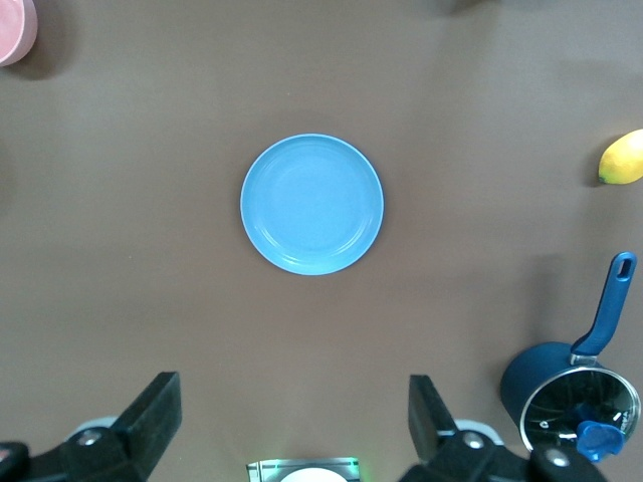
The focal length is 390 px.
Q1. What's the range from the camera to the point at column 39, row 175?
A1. 552 mm

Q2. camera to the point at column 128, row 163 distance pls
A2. 548 mm

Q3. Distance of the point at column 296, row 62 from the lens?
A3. 515 mm

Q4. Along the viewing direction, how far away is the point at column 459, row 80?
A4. 522 mm

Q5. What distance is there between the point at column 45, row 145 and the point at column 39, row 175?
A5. 45 mm

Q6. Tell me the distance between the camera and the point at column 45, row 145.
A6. 541 mm

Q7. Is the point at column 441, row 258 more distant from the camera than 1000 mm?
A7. no

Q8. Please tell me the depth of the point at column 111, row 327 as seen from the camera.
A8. 614 mm

